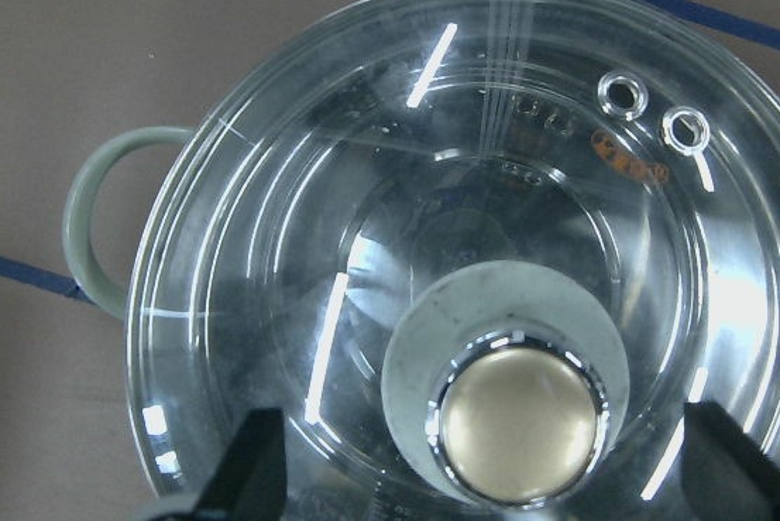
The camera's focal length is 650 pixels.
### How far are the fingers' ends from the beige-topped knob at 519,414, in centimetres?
1 centimetre

